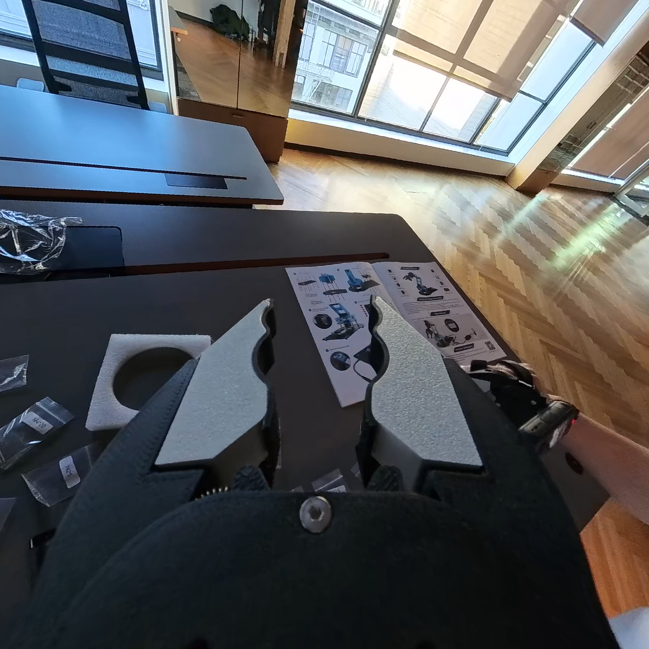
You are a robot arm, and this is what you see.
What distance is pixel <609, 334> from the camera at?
119.3 inches.
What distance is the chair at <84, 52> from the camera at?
58.2 inches.
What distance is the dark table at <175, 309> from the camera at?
16.1 inches.
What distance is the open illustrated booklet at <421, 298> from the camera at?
23.9 inches.
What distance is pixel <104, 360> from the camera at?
12.8 inches.
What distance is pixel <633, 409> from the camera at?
93.0 inches.
